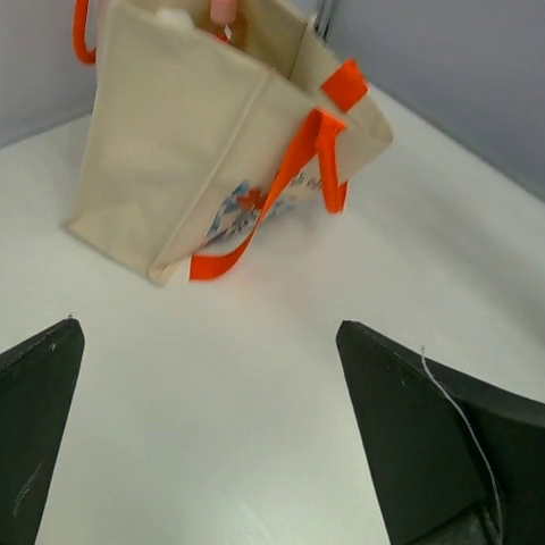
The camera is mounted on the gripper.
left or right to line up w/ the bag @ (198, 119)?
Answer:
left
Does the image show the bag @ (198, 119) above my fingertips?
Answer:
yes
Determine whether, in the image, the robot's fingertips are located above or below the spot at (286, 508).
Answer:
above
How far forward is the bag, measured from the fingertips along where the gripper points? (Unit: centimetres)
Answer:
29.1 cm
